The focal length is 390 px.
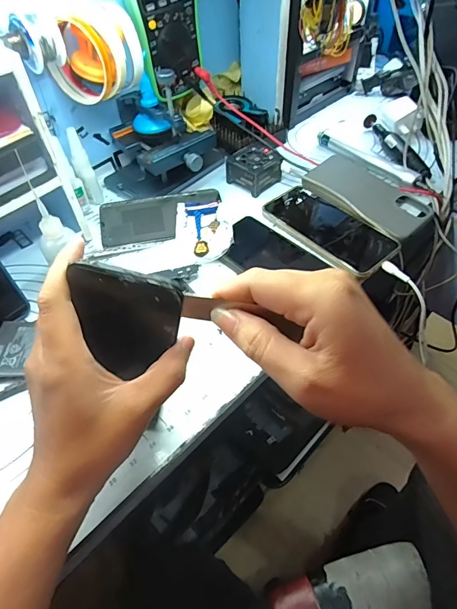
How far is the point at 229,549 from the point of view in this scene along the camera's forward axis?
3.111 feet

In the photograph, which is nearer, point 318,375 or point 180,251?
point 318,375

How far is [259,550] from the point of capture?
91.1 cm

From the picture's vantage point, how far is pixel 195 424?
0.334m

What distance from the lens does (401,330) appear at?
664 millimetres

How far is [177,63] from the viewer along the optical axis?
1.626 ft

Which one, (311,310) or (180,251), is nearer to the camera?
(311,310)

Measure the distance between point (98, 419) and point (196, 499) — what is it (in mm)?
577

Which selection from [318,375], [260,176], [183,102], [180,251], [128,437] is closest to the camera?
[318,375]

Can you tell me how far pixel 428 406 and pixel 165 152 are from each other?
1.327ft

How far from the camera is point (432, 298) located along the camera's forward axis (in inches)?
24.32

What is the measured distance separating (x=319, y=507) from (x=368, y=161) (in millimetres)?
793

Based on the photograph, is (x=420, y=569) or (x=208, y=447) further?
(x=208, y=447)

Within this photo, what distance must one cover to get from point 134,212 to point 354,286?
0.366 meters

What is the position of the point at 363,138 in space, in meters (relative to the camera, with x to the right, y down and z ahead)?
(0.219, -0.270, 0.626)

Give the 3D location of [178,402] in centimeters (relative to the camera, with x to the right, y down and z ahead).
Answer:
(-4.5, 8.8, 34.5)

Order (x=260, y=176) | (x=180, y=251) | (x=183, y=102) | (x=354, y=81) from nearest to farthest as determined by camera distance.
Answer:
(x=180, y=251)
(x=260, y=176)
(x=183, y=102)
(x=354, y=81)

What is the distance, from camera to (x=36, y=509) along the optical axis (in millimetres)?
227

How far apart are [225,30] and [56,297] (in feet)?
1.788

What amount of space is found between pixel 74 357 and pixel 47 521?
0.319ft

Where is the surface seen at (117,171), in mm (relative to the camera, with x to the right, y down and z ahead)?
(-157, -187, 544)

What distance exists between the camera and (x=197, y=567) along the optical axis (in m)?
0.542

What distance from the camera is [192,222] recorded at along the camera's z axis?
48.1cm
